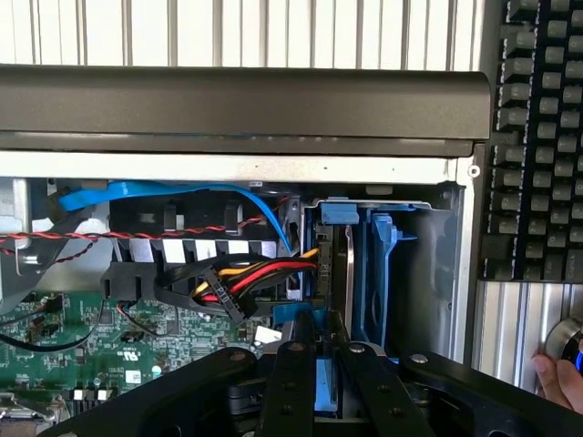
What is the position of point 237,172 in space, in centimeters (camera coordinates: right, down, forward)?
(-2.2, -2.1, 14.9)

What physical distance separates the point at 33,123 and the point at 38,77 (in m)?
0.019

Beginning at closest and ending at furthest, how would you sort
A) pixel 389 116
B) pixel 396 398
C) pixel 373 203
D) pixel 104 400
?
1. pixel 396 398
2. pixel 389 116
3. pixel 373 203
4. pixel 104 400

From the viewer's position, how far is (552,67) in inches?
10.97

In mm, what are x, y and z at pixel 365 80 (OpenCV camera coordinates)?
(31, -58, 147)

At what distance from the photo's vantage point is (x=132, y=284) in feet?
0.759

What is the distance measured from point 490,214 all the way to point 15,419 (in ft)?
1.484

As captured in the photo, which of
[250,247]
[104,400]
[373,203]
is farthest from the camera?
[104,400]

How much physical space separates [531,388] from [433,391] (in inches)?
12.91

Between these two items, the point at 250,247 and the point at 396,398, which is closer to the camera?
the point at 396,398

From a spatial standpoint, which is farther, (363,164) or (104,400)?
(104,400)

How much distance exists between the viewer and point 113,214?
22.0cm

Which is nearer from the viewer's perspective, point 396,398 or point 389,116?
point 396,398

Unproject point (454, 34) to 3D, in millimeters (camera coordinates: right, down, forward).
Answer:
(142, -164, 309)

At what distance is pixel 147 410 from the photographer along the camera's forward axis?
7.6 centimetres

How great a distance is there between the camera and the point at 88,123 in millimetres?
147

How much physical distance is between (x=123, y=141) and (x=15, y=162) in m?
0.048

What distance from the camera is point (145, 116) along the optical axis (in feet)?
0.479

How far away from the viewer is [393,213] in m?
0.203

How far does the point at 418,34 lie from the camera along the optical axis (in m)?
0.310

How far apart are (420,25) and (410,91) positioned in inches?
8.32

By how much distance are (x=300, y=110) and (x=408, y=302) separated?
136 millimetres

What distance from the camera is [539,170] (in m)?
0.286
